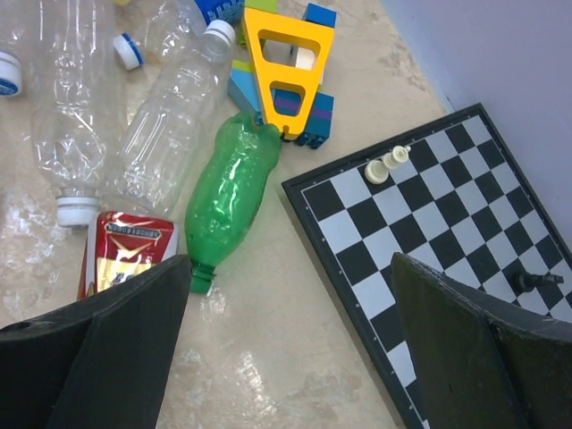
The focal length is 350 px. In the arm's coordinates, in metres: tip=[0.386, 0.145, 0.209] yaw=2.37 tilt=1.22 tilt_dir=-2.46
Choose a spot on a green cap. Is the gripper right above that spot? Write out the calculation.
Green cap: pixel (203, 273)
Where the gripper would land: (231, 302)
Error right in the picture ~ -0.029 m
Error up in the picture ~ 0.021 m
Picture right, in the arm's axes = (cos(yaw), sin(yaw)) = (cos(2.37), sin(2.37)) = (-0.717, 0.697)
Picture up, in the arm's axes = (-sin(yaw), cos(yaw)) = (-0.697, -0.717)
Move = error right * picture right + error up * picture up = -0.029 * (-0.717, 0.697) + 0.021 * (-0.697, -0.717) = (0.006, -0.035) m
Goal = tip + move = (0.386, 0.145) + (0.006, -0.035) = (0.392, 0.110) m
Distance to move = sqrt(0.006**2 + (-0.035)**2) = 0.036 m
Lined up (within 0.02 m)? 0.036 >= 0.02, so no
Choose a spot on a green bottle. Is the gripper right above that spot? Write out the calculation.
Green bottle: pixel (225, 201)
Where the gripper would land: (231, 302)
Error right in the picture ~ -0.016 m
Error up in the picture ~ 0.078 m
Picture right, in the arm's axes = (cos(yaw), sin(yaw)) = (cos(2.37), sin(2.37)) = (-0.717, 0.697)
Picture up, in the arm's axes = (-sin(yaw), cos(yaw)) = (-0.697, -0.717)
Move = error right * picture right + error up * picture up = -0.016 * (-0.717, 0.697) + 0.078 * (-0.697, -0.717) = (-0.043, -0.067) m
Goal = tip + move = (0.386, 0.145) + (-0.043, -0.067) = (0.343, 0.078) m
Distance to move = sqrt((-0.043)**2 + (-0.067)**2) = 0.080 m
Lined up (within 0.02 m)? 0.080 >= 0.02, so no
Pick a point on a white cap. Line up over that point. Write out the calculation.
White cap: pixel (76, 210)
Where the gripper would land: (231, 302)
Error right in the picture ~ -0.132 m
Error up in the picture ~ 0.065 m
Picture right, in the arm's axes = (cos(yaw), sin(yaw)) = (cos(2.37), sin(2.37)) = (-0.717, 0.697)
Picture up, in the arm's axes = (-sin(yaw), cos(yaw)) = (-0.697, -0.717)
Move = error right * picture right + error up * picture up = -0.132 * (-0.717, 0.697) + 0.065 * (-0.697, -0.717) = (0.049, -0.139) m
Goal = tip + move = (0.386, 0.145) + (0.049, -0.139) = (0.435, 0.006) m
Distance to move = sqrt(0.049**2 + (-0.139)**2) = 0.147 m
Lined up to begin with (within 0.02 m)? 0.147 >= 0.02, so no
